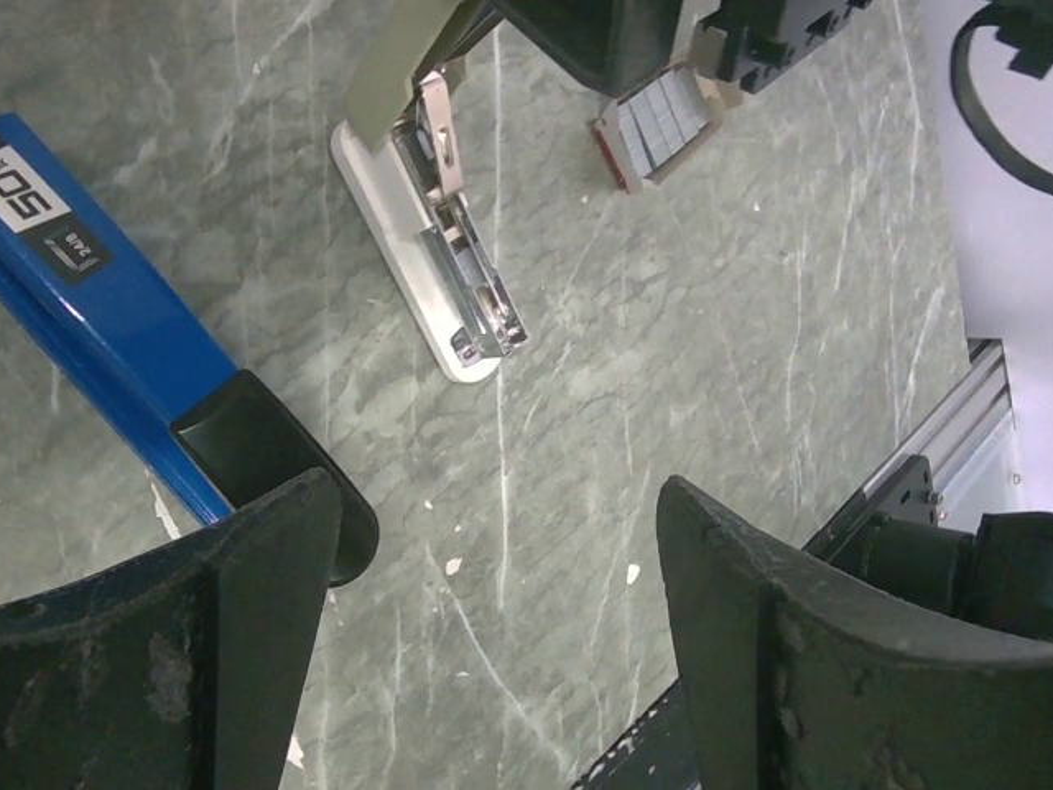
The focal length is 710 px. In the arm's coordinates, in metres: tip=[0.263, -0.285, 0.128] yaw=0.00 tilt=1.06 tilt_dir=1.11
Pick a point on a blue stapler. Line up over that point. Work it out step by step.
Blue stapler: pixel (193, 410)
Where the gripper would land: (287, 449)
Offset right in the image ≈ -0.042 m
Offset up in the image ≈ 0.014 m
Image right, in the arm's axes = (cos(yaw), sin(yaw)) = (cos(0.00), sin(0.00)) = (1.000, 0.000)
Image up, in the arm's axes = (-sin(yaw), cos(yaw)) = (0.000, 1.000)
Move = offset right * image right + offset up * image up = -0.042 * (1.000, 0.000) + 0.014 * (0.000, 1.000) = (-0.042, 0.014) m
New position = tip + move = (0.263, -0.285) + (-0.042, 0.014) = (0.221, -0.271) m
Length of the move = sqrt((-0.042)^2 + 0.014^2) = 0.044 m
Lined up already (within 0.02 m)? 0.044 >= 0.02, so no
